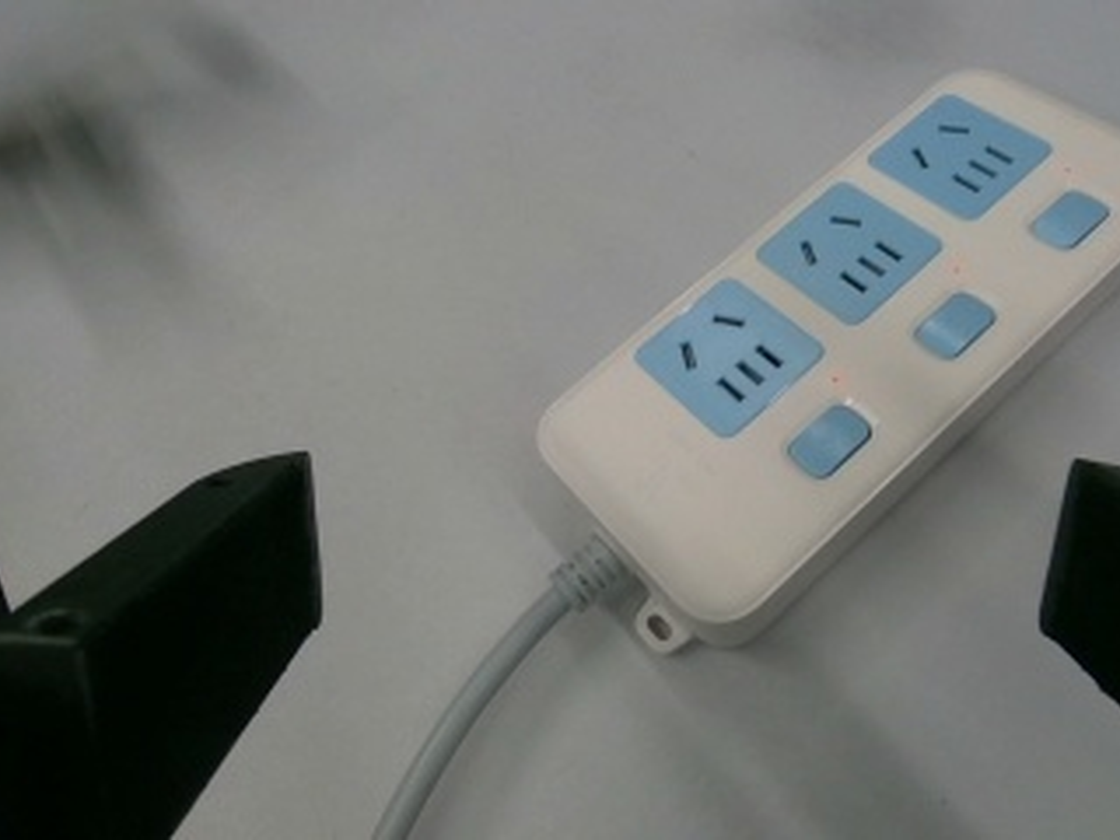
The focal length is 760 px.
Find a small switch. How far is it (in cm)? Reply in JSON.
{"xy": [834, 432], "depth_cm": 17.1}
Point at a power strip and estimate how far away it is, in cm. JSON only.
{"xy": [743, 435], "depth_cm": 17.5}
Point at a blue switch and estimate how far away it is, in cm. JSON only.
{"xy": [960, 323], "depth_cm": 17.7}
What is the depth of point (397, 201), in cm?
27.7
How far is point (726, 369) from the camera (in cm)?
18.3
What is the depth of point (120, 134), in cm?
33.6
